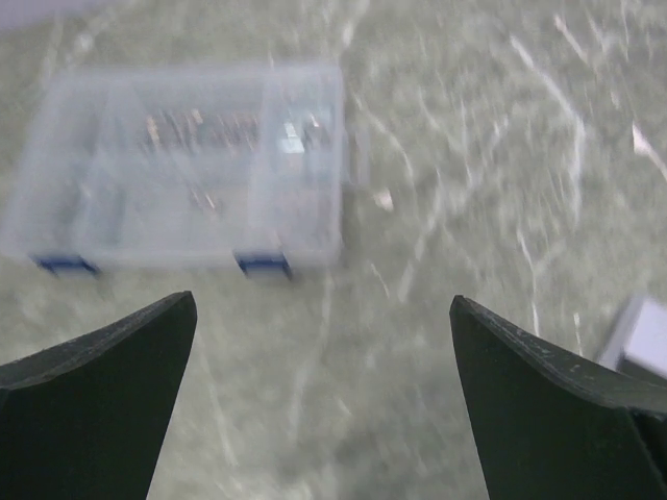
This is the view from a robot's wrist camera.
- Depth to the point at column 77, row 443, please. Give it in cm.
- 8.5 cm.
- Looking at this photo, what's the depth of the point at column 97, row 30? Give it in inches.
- 15.0 in.
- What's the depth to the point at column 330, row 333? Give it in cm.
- 26.8 cm.
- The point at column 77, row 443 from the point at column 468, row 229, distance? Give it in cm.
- 24.7 cm.
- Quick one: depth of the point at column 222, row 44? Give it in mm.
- 365 mm.
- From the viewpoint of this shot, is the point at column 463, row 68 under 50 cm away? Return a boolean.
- True
